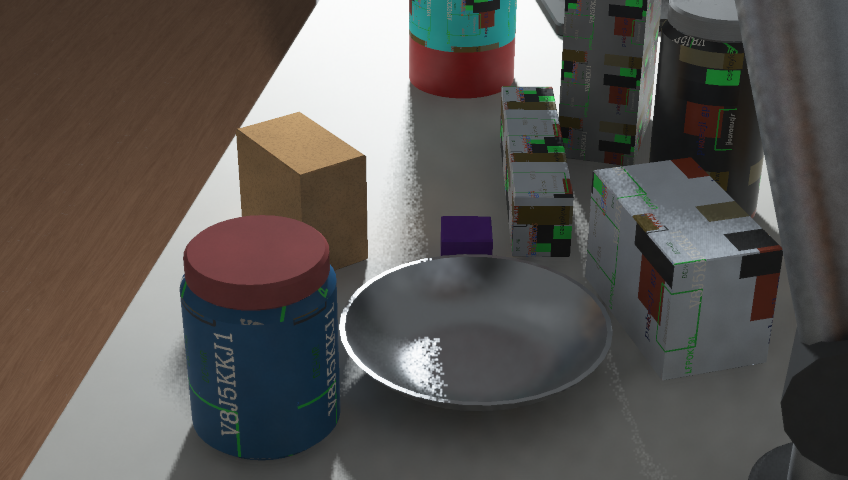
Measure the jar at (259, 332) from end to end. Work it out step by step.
Actual size ≈ 12.8 cm
Edge pixels: (255, 215), (264, 459)
Apparent size = √((264 − 255)² + (459 − 215)²) = 244 px
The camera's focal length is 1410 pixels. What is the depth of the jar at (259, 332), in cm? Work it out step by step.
Depth = focal length × actual size ÷ apparent size = 1410 × 12.8 ÷ 244 = 74.0 cm
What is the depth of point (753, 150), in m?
0.923
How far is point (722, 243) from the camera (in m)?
0.786
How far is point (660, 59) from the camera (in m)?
0.920
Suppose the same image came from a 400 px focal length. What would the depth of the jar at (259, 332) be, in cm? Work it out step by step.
Depth = focal length × actual size ÷ apparent size = 400 × 12.8 ÷ 244 = 21.0 cm
